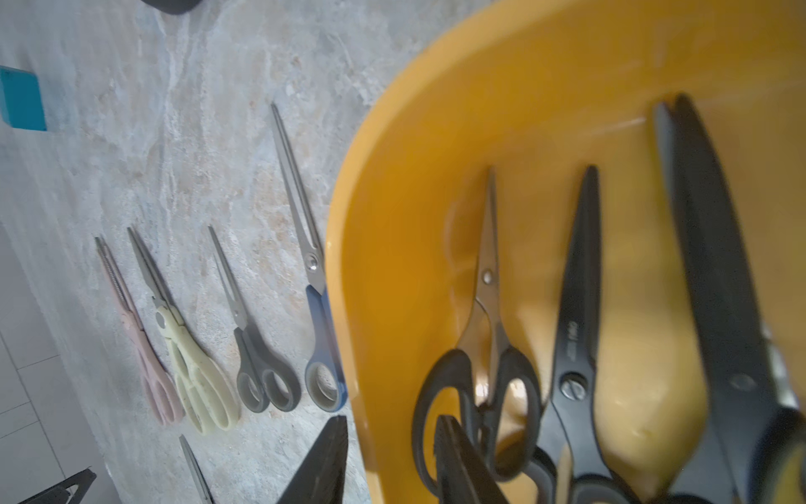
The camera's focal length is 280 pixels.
### Please check if the fingers are aligned to the scissors near x=575, y=305 within 5cm. Yes or no?
No

### In the approach direction, what's the distance between the fingertips and the scissors near x=575, y=305, in cm?
Around 2.8cm

